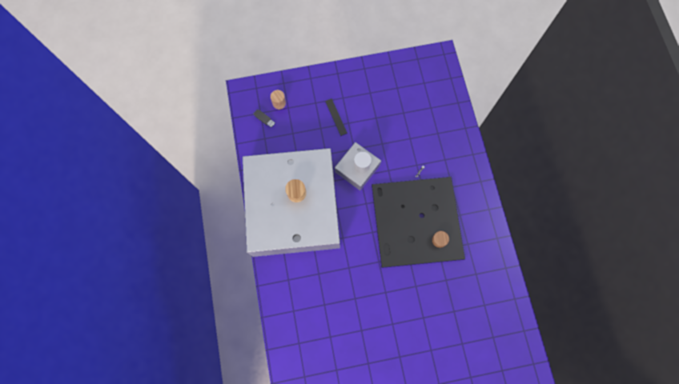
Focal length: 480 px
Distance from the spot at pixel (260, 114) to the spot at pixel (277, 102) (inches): 1.8
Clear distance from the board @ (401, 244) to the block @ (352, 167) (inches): 0.4
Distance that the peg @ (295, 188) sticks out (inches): 1.2
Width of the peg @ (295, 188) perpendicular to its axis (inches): 1.5
